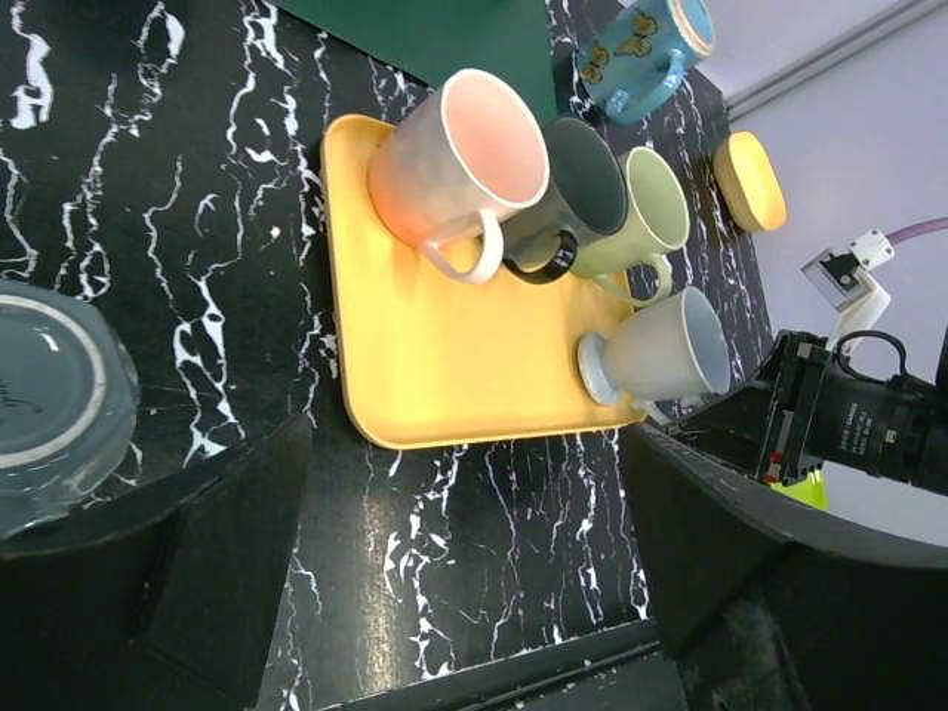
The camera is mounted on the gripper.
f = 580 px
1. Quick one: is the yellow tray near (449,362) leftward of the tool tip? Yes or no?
yes
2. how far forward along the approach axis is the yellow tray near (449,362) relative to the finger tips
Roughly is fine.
Approx. 17 centimeters.
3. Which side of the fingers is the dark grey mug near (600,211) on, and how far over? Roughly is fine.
Around 9 centimeters to the right.
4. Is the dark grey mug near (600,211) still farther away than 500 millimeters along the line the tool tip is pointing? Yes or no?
no
